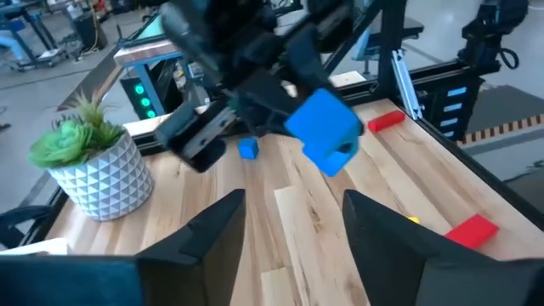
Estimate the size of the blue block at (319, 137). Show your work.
True size ≈ 3.4 cm
Edge pixels: (304, 153), (349, 109)
Size in pixels = √((349 − 304)² + (153 − 109)²) = 63 px
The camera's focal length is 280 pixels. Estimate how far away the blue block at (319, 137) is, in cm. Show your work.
Distance = focal length × true size ÷ size in pixels = 280 × 3.4 ÷ 63 = 15.1 cm
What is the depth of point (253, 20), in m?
0.19
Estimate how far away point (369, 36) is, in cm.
180.0
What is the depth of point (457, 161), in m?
0.46
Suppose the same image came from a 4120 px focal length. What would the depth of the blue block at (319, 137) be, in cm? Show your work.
Distance = focal length × true size ÷ size in pixels = 4120 × 3.4 ÷ 63 = 222.3 cm
